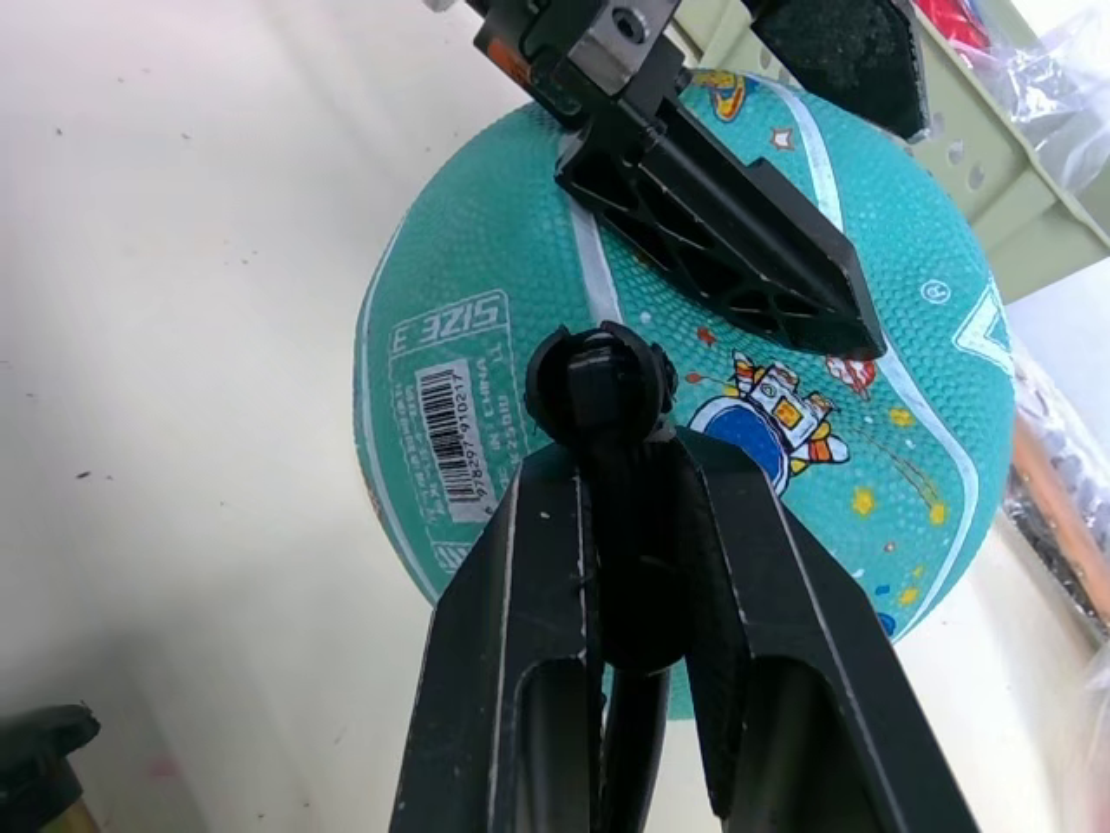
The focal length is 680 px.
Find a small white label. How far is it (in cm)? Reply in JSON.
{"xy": [448, 415], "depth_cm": 12.1}
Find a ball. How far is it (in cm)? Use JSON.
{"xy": [885, 452], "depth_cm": 12.1}
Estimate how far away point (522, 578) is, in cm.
6.5
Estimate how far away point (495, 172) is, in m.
0.133
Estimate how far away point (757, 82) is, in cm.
14.9
